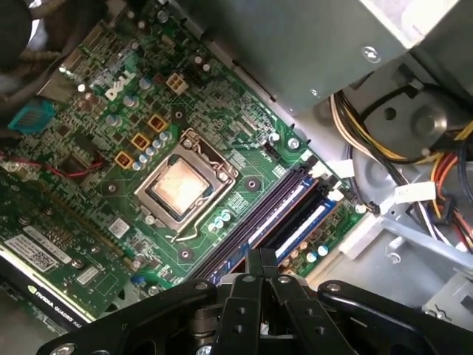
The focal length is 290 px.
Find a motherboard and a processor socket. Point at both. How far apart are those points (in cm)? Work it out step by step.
Motherboard: at (161, 171), depth ≈ 21.5 cm
Processor socket: at (194, 177), depth ≈ 21.5 cm
Difference in the image plane ≈ 2.5 cm
Depth difference = 21.5 - 21.5 = 0.0 cm
Total distance = √(difference in the image plane² + depth difference²) = √(2.5² + 0.0²) = 2.5 cm
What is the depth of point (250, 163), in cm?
21.9
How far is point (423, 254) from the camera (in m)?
0.234
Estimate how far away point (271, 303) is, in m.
0.117
